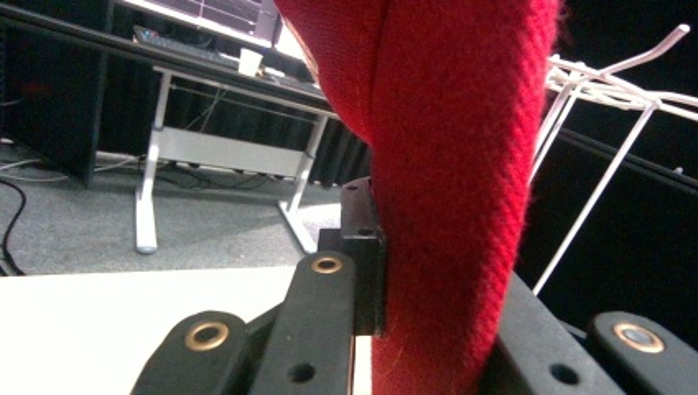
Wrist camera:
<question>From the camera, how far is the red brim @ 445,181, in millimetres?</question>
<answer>It's roughly 61 millimetres from the lens.</answer>
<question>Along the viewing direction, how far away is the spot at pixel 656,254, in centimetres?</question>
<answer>100.5 centimetres, roughly.</answer>
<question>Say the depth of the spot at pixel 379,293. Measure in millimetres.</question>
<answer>Estimated at 85 millimetres.</answer>
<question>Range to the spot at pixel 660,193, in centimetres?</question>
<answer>100.2 centimetres, roughly.</answer>
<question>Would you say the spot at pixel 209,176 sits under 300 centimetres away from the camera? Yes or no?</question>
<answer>Yes</answer>
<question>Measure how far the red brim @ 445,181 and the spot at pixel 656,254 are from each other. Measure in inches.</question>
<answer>Around 50.5 inches.</answer>
